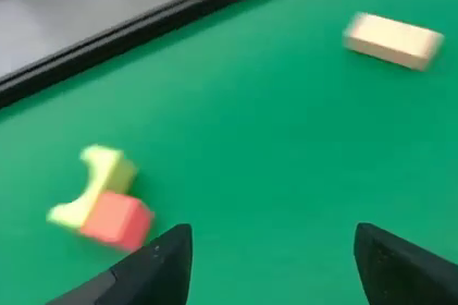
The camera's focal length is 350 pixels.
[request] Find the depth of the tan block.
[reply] It's roughly 271 millimeters from the lens.
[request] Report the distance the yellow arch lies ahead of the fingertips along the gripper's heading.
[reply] That'd be 137 millimeters.
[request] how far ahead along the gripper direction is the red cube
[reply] That'd be 118 millimeters.
